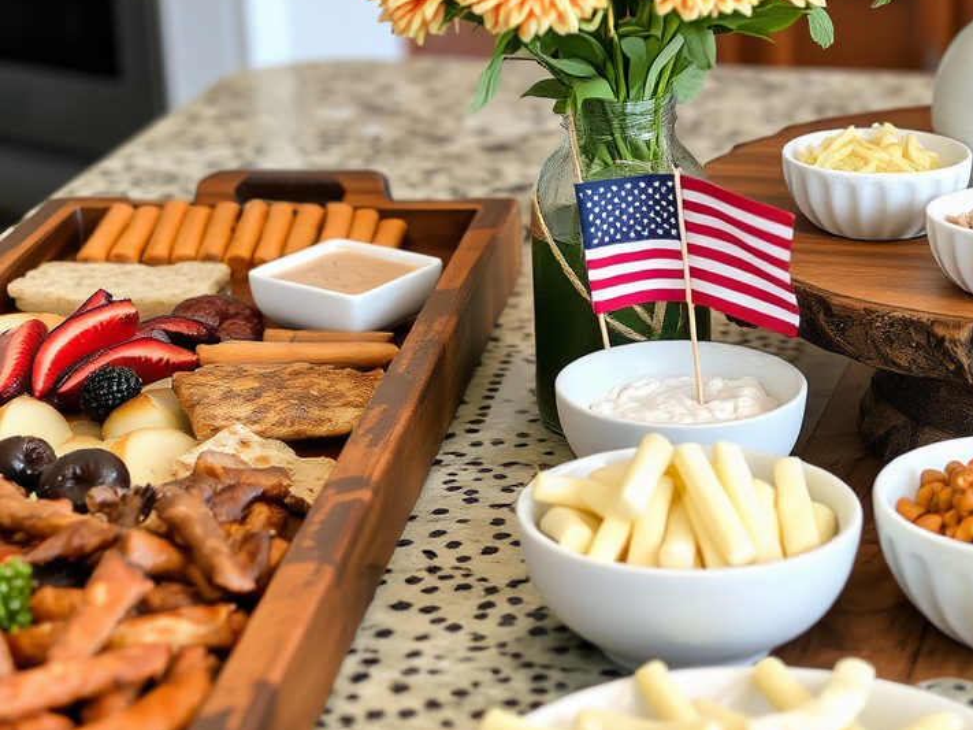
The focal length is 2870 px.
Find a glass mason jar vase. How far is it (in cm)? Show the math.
Position in the image: (564, 248)
Edges: (556, 430), (621, 104)
Size in pixels = sqrt((621 - 556)^2 + (430 - 104)^2) = 332 px
Physical size ≈ 16.3 cm
Depth = focal length * physical size / size in pixels = 2870 * 16.3 / 332 = 140.9 cm
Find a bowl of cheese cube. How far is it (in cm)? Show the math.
Position in the image: (686, 547)
Edges: (523, 547), (853, 551)
Size in pixels = sqrt((853 - 523)^2 + (551 - 547)^2) = 330 px
Physical size ≈ 13.7 cm
Depth = focal length * physical size / size in pixels = 2870 * 13.7 / 330 = 119.1 cm
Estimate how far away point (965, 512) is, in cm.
122.5
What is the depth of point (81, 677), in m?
1.12
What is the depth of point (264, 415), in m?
1.36
